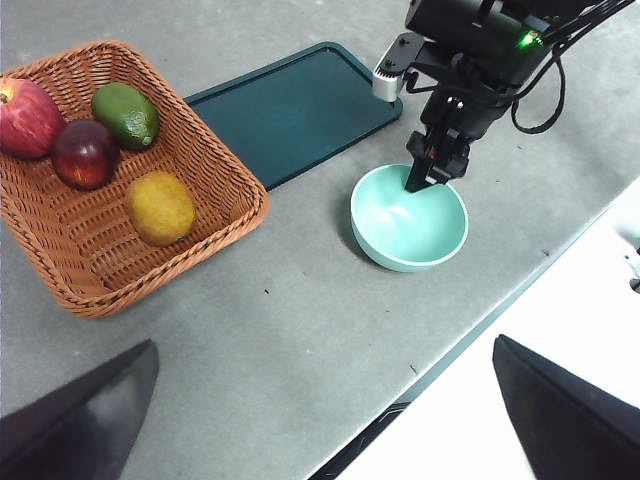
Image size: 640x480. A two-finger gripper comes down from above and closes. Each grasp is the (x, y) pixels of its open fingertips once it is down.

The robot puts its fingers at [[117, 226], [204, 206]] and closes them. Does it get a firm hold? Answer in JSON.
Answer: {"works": true}

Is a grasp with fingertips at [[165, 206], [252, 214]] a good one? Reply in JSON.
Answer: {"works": false, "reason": "finger_hits_object"}

